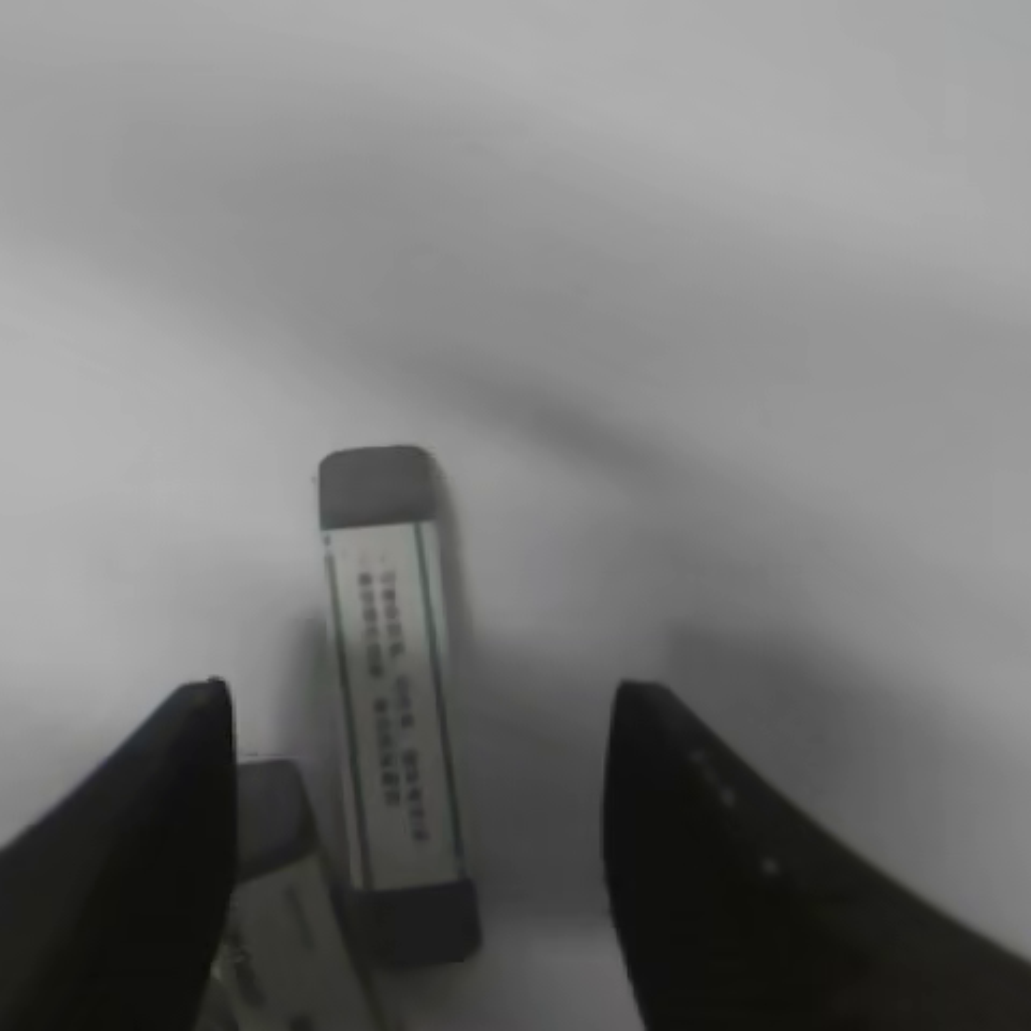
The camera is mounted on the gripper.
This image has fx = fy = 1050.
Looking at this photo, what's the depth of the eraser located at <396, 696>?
Along the camera's viewing axis, the eraser located at <396, 696> is 14.4 centimeters out.
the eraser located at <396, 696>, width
Width-wise, the eraser located at <396, 696> comes in at 1.5 centimeters.
